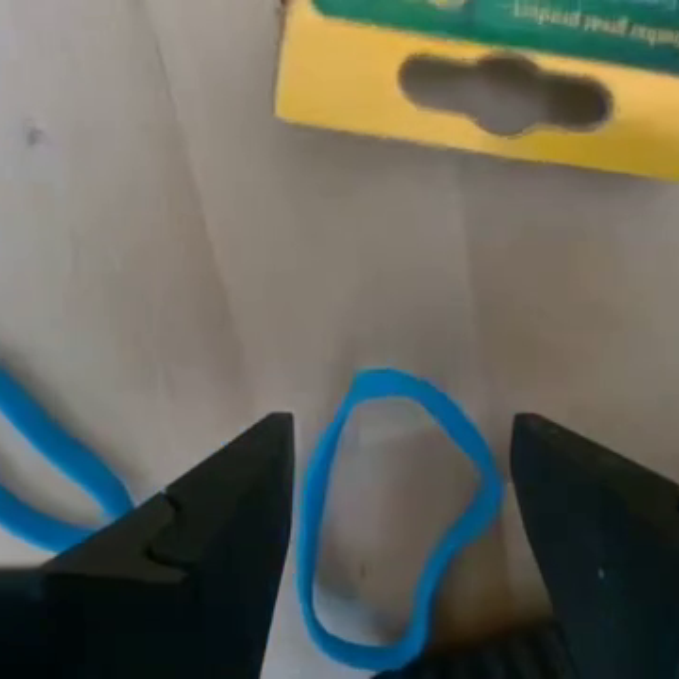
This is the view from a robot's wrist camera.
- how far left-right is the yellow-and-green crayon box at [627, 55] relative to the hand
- Something like 3.1 cm to the right.
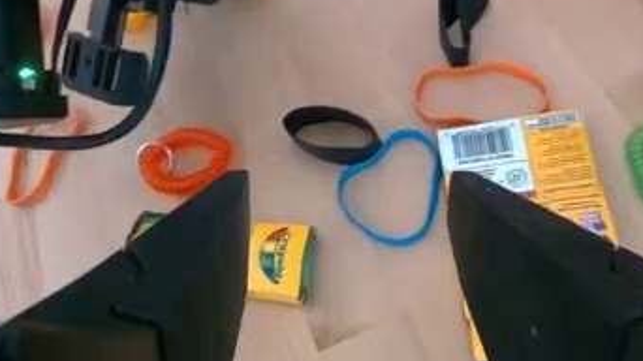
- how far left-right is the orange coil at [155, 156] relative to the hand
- Something like 9.9 cm to the left.
